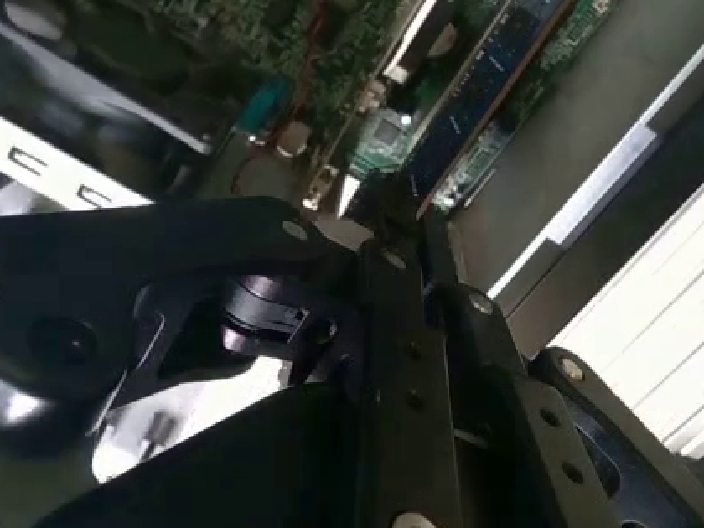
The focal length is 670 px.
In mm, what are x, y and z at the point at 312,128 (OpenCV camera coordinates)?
(-20, -70, 341)

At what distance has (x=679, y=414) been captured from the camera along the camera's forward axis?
0.453 m

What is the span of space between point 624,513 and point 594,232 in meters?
0.122

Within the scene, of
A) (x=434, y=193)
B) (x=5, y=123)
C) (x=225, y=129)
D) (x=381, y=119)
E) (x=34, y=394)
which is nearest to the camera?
(x=34, y=394)

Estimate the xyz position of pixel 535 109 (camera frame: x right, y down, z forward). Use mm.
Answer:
(96, -81, 342)

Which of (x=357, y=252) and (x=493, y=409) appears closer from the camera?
(x=493, y=409)

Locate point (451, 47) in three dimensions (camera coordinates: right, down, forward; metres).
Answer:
(0.050, -0.108, 0.326)

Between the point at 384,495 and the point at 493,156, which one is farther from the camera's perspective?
the point at 493,156

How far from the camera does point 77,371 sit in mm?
69

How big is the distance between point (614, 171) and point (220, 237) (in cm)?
14.1

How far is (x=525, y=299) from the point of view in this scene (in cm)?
21.8

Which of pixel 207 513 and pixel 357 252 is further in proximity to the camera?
pixel 357 252

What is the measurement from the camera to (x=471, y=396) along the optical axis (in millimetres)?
100

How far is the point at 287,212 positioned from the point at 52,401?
0.186 ft

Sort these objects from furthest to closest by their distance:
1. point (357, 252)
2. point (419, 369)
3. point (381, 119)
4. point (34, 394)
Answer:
point (381, 119) → point (357, 252) → point (419, 369) → point (34, 394)

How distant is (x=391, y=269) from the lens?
0.375 feet

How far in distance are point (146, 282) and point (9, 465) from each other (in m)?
0.026

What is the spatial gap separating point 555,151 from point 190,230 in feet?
0.776

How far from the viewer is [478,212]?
34.7cm

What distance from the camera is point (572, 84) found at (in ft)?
1.035

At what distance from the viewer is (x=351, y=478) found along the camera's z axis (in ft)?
0.230

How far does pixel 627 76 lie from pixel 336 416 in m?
0.241

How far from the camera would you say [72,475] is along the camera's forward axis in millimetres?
68
